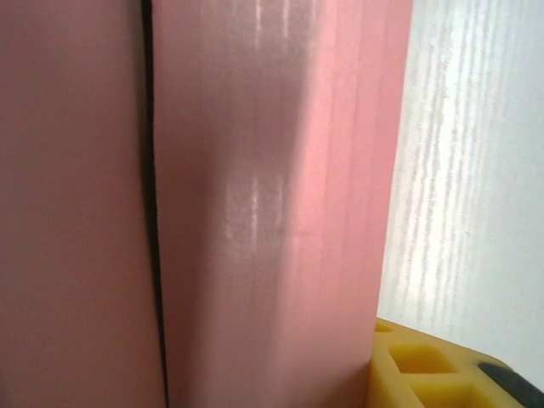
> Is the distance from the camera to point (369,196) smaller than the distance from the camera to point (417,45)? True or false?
True.
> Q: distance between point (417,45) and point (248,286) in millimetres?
157 millimetres.
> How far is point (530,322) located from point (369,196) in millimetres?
182 millimetres.
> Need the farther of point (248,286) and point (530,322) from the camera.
Point (530,322).
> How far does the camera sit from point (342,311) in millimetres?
62 millimetres.
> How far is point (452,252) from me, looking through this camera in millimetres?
174 millimetres.
